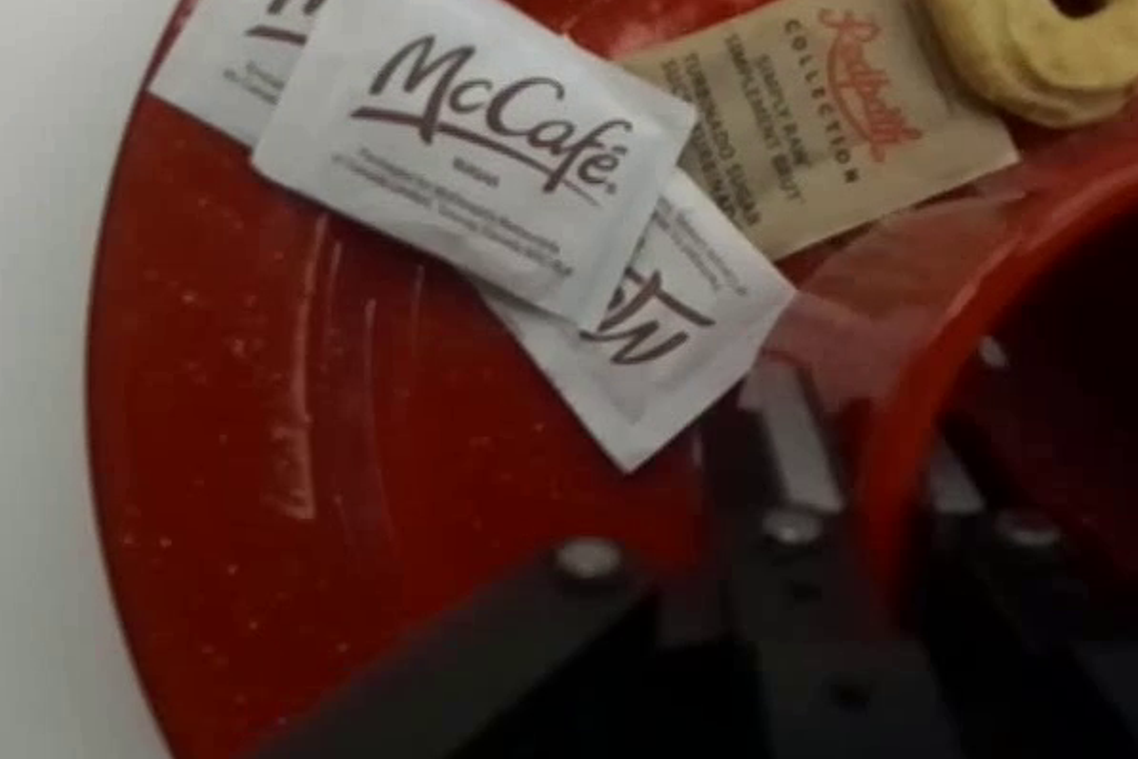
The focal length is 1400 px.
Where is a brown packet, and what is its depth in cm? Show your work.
Location: (847, 132)
Edge pixels: (680, 165), (944, 61)
Span in pixels = sqrt((944 - 680)^2 + (165 - 61)^2) = 284 px
Physical span: about 5.0 cm
Depth = focal length * physical span / span in pixels = 1400 * 5.0 / 284 = 24.6 cm
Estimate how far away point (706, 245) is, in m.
0.246
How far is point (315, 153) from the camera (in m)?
0.235
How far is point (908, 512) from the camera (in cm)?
14.2
